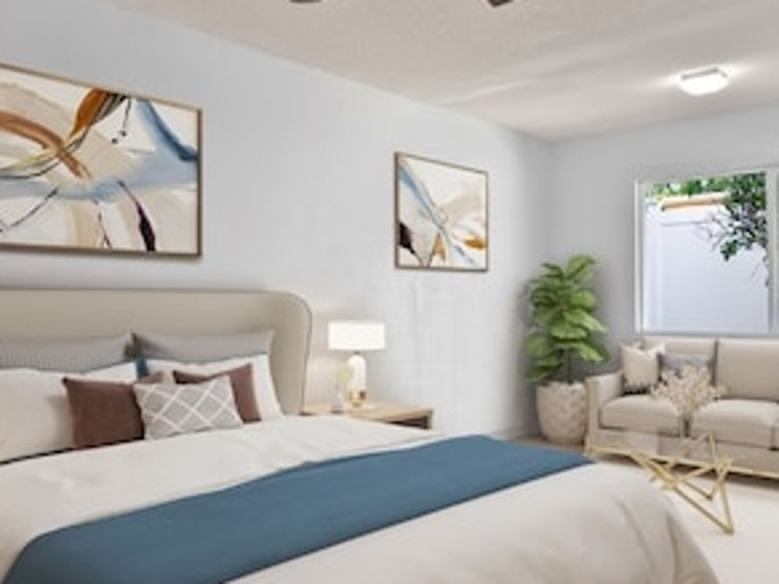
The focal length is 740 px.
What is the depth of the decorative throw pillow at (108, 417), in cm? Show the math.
Edge pixels: (69, 414), (142, 414)
Physical span ≈ 28.2 cm
Span in the image = 142 - 69 = 73 px
Distance = focal length × physical span / span in the image = 740 × 28.2 / 73 = 285.9 cm
